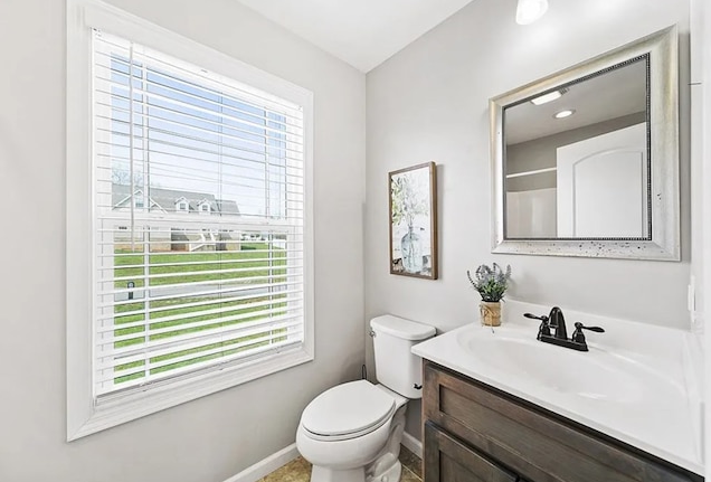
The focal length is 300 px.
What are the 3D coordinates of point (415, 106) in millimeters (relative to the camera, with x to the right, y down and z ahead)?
(357, -799, 1786)

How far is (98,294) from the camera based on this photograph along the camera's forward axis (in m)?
1.16

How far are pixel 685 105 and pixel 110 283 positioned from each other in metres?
2.12

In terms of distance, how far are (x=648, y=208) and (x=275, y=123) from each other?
5.57ft

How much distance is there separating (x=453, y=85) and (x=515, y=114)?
15.9 inches

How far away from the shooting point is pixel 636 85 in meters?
1.04

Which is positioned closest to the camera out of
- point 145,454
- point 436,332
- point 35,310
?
point 35,310

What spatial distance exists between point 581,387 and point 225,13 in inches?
87.1

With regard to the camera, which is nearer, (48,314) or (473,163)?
(48,314)

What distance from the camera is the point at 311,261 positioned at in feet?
6.02

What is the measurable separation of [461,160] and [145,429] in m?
1.89

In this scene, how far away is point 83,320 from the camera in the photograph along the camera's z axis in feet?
3.66

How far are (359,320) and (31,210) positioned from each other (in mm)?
1700

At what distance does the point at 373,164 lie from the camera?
2069 mm

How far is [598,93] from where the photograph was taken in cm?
112

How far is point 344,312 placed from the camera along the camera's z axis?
6.64 feet

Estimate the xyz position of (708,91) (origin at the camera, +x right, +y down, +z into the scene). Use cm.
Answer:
(56, -24, 47)

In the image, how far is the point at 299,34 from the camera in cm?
175

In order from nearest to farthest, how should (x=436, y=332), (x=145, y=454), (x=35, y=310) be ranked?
(x=35, y=310) < (x=145, y=454) < (x=436, y=332)

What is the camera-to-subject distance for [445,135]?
64.2 inches

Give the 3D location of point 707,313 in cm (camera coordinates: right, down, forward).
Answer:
(59, 12, 50)

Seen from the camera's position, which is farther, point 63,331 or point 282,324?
point 282,324

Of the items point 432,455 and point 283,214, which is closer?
point 432,455
